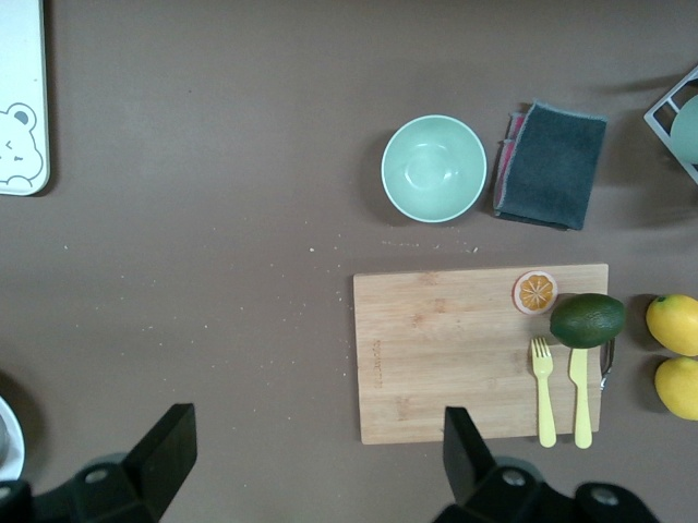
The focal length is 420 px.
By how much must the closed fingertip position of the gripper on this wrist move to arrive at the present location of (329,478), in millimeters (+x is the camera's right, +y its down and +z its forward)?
(-20, 248, 434)

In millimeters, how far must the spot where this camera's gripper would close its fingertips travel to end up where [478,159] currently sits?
394

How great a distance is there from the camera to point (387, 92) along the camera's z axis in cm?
51.5

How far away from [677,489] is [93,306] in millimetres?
851

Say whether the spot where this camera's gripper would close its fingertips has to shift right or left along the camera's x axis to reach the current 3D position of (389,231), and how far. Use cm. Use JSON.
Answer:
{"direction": "right", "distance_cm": 6.0}

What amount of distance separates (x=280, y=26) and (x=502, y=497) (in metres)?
0.543

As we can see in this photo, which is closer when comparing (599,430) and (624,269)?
(624,269)

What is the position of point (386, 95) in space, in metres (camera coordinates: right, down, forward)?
(0.043, -0.206, 0.515)

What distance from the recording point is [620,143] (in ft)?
1.714

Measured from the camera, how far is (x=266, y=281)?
1.813ft

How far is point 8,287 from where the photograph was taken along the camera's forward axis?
556 millimetres

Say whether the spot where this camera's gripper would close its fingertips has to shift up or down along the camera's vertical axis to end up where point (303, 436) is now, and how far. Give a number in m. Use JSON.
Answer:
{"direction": "down", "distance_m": 0.182}

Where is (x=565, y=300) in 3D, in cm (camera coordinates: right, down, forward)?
(26.5, 4.6, 52.1)

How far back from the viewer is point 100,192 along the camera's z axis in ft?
1.757

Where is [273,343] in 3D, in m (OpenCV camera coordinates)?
(-0.105, 0.108, 0.566)

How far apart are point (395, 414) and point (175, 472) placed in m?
0.471

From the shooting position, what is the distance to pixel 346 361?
0.569 metres

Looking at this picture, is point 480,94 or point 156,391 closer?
point 480,94

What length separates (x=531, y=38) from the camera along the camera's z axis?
1.655ft

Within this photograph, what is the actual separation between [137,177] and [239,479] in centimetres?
43.9

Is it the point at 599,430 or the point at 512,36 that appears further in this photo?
the point at 599,430

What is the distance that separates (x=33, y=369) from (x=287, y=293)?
1.214ft

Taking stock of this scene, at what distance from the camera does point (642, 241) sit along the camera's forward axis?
1.775ft

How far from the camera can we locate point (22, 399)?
582 millimetres

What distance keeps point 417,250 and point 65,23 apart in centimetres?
51.0
